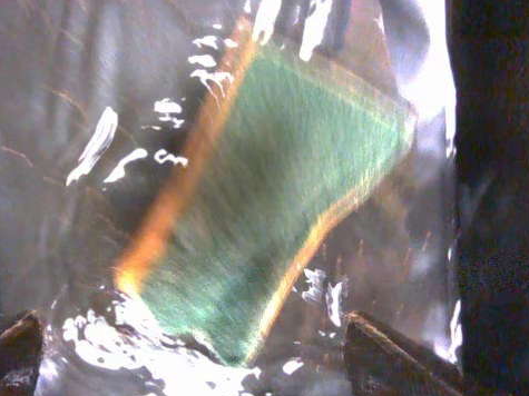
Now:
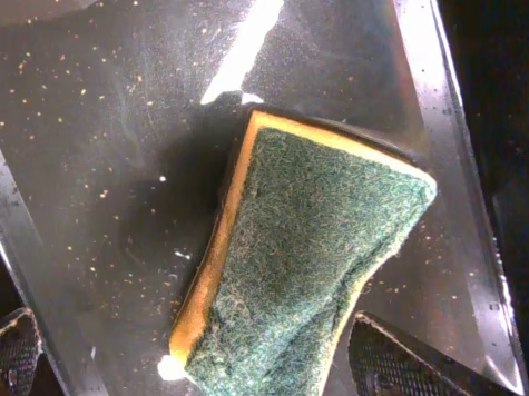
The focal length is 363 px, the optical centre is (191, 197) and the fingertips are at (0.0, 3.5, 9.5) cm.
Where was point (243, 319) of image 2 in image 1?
[203, 244]
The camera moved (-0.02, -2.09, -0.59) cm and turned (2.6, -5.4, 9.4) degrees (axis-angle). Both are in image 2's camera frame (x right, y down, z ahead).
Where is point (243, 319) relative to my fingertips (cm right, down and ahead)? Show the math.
In image 1: (203, 244)
Lens distortion: small
Corrected for the turn = (203, 244) rotated by (-2.6, 5.4, -9.4) degrees = (247, 256)
Disparity in y = 256 - 319 = -63 px
Pixels from centre = 256 - 197 = 59 px
Depth = (focal length * move down - pixels from centre * move ahead) / disparity = (363 * (-2.09) - 59 * (-0.59)) / (-63) = (-758.67 - (-34.81)) / (-63) = -723.86 / (-63) = 11.5 cm
Right of the camera = (x - centre x) * depth / focal length = (243 - 191) * 11.5 / 363 = 1.6 cm
Down from the camera = (y - centre y) * depth / focal length = (319 - 197) * 11.5 / 363 = 3.9 cm
Offset = (right, down, depth) - fingertips = (1.6, 3.9, 11.5) - (0.0, 3.5, 9.5) = (1.6, 0.4, 2.0) cm
If I closed now, would that point be between the fingertips? no
